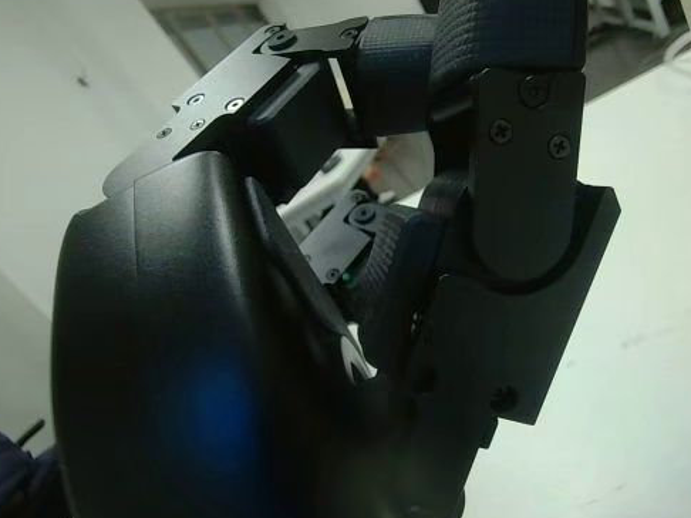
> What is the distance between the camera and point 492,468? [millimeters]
About 199 mm.
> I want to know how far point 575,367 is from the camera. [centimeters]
Roughly 21.4 cm.
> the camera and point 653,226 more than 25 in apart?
no
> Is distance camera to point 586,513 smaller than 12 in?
yes
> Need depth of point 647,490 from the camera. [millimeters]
The depth is 148 mm.
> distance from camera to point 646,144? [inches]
Around 13.5 in.
